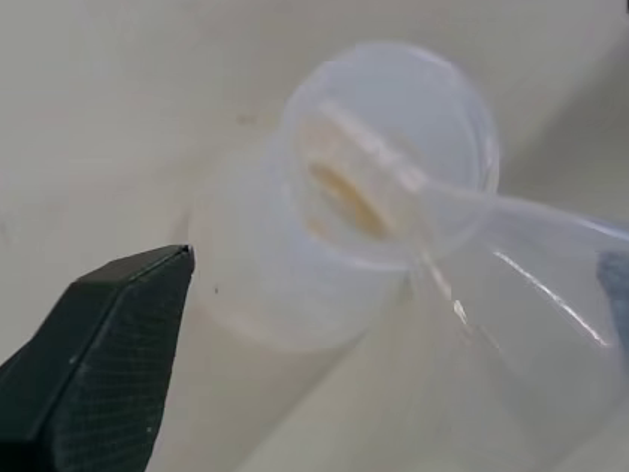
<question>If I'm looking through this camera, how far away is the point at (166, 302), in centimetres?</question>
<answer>approx. 9.0 cm</answer>
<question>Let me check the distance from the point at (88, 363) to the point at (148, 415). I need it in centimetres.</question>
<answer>approx. 2.0 cm</answer>
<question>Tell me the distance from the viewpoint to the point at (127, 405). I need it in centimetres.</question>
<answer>approx. 7.5 cm</answer>
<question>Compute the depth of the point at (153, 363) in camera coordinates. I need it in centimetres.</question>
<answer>approx. 8.4 cm</answer>
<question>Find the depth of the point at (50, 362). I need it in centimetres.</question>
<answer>approx. 6.6 cm</answer>
